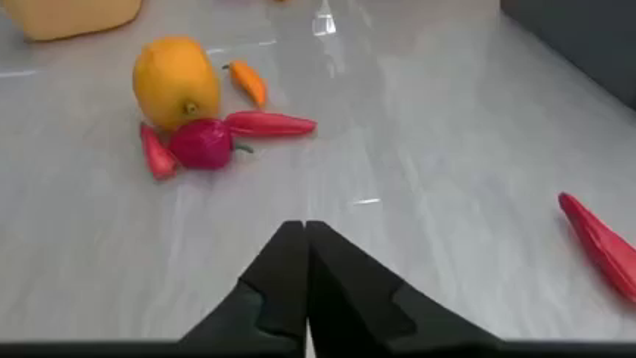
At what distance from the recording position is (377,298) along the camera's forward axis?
7.2 centimetres

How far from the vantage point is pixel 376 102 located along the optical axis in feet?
1.036

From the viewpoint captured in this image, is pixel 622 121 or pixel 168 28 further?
pixel 168 28

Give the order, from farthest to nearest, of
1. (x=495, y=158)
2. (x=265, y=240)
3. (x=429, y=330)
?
(x=495, y=158), (x=265, y=240), (x=429, y=330)

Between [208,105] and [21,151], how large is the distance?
0.485ft

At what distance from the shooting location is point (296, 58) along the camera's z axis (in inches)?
14.48

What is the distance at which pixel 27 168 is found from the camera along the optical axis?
0.300 m

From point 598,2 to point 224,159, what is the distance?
22.7cm

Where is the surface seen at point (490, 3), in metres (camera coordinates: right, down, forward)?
(0.138, -0.142, 0.400)

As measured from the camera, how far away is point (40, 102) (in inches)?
14.17

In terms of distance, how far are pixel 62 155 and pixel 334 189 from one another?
0.189 m

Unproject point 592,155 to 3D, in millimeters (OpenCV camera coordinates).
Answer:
(140, -13, 265)

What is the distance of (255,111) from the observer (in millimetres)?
321

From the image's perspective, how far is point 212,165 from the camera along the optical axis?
0.907 feet

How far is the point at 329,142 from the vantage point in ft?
0.957

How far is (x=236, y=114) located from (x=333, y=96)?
0.226ft

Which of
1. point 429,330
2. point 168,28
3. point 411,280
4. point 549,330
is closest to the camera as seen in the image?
point 429,330

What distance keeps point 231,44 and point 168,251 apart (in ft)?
0.711

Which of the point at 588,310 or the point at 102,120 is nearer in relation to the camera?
the point at 588,310

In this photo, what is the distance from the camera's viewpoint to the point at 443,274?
8.64 inches

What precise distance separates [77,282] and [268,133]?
5.41 inches

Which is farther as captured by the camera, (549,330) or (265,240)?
(265,240)

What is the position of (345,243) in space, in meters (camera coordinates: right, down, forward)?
(0.005, 0.012, 0.094)
